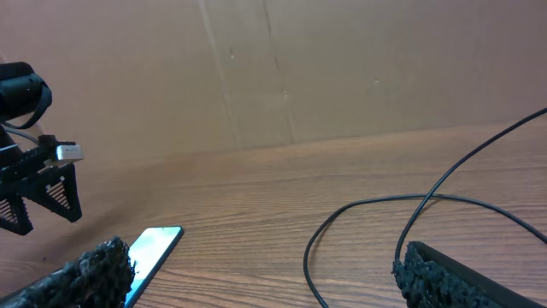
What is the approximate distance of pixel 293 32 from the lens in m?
0.553

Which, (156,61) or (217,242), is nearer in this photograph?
(217,242)

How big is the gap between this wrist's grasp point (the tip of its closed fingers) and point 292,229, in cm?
30.4

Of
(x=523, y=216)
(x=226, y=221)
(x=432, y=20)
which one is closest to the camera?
(x=523, y=216)

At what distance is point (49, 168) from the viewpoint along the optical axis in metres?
0.391

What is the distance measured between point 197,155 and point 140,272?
0.398m

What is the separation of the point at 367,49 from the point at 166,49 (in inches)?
17.59

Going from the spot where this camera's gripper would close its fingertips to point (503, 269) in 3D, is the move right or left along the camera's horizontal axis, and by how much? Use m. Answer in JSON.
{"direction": "right", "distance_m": 0.222}

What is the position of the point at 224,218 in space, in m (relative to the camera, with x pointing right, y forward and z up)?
(-0.076, 0.451, -0.107)

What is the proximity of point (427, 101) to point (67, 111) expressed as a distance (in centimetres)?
95.5

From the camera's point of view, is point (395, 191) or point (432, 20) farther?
point (432, 20)

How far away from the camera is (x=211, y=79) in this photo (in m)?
0.644

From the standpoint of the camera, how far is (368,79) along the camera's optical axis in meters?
0.551

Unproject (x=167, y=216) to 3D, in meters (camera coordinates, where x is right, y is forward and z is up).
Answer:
(-0.188, 0.499, -0.116)

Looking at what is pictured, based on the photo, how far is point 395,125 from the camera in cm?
57.4

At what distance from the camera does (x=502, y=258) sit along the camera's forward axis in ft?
0.898

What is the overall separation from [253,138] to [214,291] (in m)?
0.409

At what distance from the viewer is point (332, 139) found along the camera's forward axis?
24.35 inches

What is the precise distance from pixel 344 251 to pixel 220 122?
1.506ft

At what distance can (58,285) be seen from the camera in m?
0.063

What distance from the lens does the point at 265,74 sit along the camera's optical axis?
0.604m

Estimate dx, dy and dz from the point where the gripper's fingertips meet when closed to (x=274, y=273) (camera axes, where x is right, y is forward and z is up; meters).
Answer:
(0.004, 0.232, -0.108)

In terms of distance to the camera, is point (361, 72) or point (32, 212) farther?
point (32, 212)

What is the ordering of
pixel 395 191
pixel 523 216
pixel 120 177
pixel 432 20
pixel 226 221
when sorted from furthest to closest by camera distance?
pixel 120 177 > pixel 432 20 > pixel 226 221 > pixel 395 191 > pixel 523 216

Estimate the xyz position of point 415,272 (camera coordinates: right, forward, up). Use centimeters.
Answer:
(4.6, 8.9, -3.9)

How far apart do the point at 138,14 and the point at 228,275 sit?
0.600m

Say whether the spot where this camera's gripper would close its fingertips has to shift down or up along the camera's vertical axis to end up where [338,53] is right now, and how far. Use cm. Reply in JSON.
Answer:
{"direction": "up", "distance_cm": 23.0}
